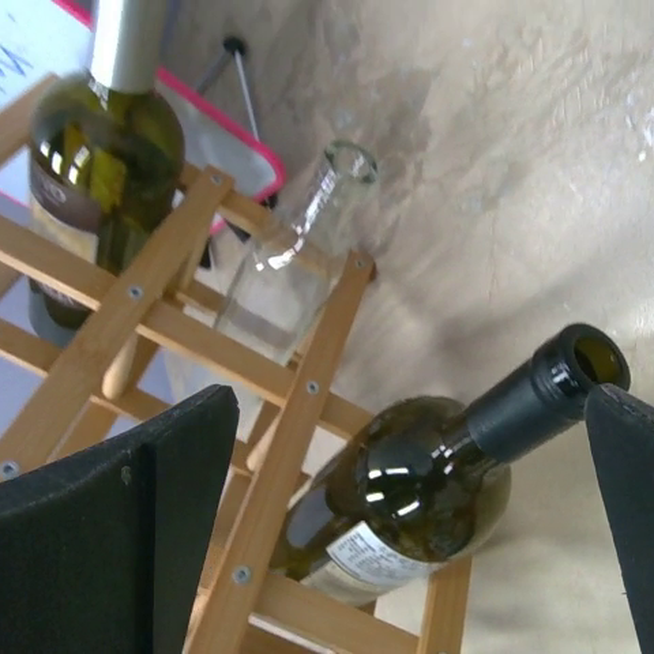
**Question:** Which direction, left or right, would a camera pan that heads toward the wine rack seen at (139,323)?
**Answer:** Left.

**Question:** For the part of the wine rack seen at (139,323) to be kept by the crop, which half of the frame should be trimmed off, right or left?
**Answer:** Right.

